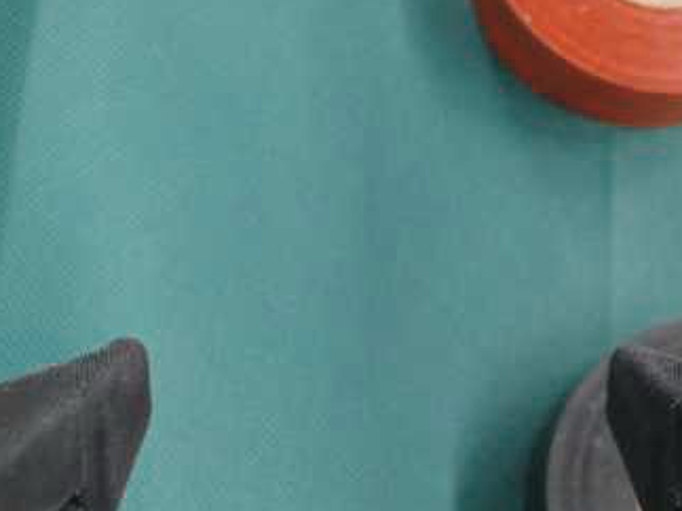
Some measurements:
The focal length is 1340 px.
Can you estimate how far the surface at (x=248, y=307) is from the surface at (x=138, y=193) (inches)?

about 1.3 inches

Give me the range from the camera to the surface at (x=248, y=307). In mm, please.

about 263 millimeters

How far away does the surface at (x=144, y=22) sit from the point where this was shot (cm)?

about 28.0 centimeters

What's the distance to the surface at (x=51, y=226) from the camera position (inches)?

about 10.4 inches

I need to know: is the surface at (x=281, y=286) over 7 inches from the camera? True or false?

true

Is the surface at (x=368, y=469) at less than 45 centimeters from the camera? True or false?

true

